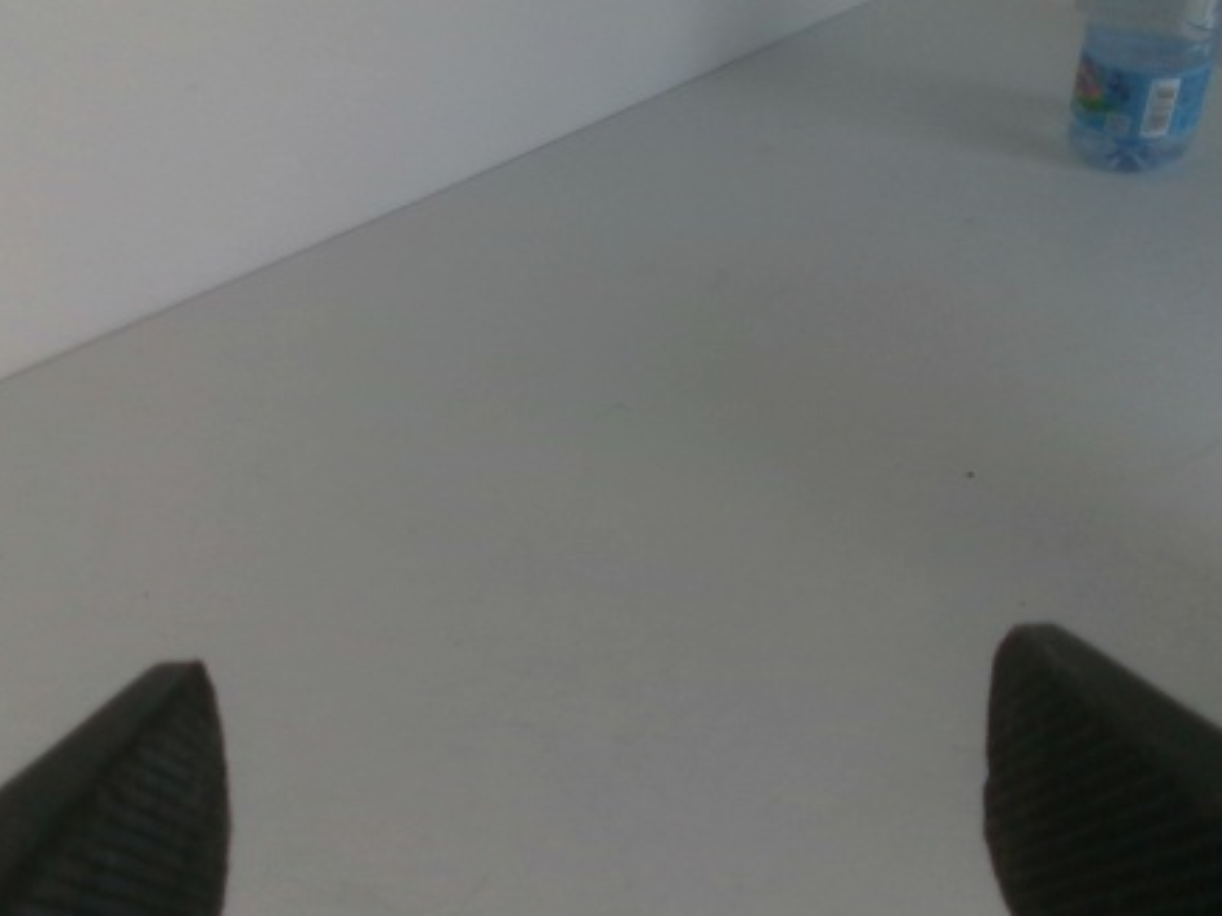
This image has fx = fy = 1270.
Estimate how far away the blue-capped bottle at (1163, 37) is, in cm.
60.1
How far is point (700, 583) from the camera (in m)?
0.498
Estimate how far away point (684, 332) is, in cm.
62.1
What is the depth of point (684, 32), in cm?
77.2
